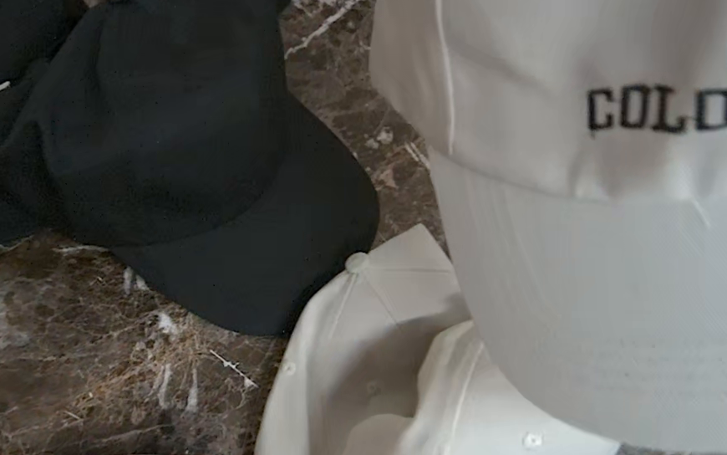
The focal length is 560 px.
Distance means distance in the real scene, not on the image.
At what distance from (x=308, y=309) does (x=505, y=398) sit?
117 millimetres

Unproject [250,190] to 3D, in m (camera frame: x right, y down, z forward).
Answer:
(-0.067, -0.020, 0.322)

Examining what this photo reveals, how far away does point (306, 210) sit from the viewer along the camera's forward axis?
362 mm

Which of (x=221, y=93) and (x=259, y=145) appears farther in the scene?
(x=259, y=145)

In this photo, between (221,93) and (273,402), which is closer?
(221,93)

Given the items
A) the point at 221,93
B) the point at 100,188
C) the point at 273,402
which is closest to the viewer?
the point at 100,188

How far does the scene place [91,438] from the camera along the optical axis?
26.8 centimetres

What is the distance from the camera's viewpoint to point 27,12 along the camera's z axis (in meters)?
0.31

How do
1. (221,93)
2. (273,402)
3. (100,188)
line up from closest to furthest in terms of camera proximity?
1. (100,188)
2. (221,93)
3. (273,402)

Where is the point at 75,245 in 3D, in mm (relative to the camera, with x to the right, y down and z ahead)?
(-173, 9, 309)

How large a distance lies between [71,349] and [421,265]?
20.5 centimetres

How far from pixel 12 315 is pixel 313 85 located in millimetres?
271

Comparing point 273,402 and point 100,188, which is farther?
point 273,402

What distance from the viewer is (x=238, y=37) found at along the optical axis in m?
0.30

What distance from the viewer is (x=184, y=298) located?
0.31m

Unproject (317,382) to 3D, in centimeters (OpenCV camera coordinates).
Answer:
(-2.8, 8.4, 32.0)

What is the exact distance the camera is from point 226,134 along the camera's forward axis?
0.941 feet

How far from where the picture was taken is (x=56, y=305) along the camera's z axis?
0.947ft

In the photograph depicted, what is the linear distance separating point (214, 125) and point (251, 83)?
3.2 cm

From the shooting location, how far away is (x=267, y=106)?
0.31m

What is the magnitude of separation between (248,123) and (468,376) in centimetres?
16.2

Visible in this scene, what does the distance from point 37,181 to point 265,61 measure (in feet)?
0.44

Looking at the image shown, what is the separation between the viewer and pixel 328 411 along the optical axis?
32.0 centimetres
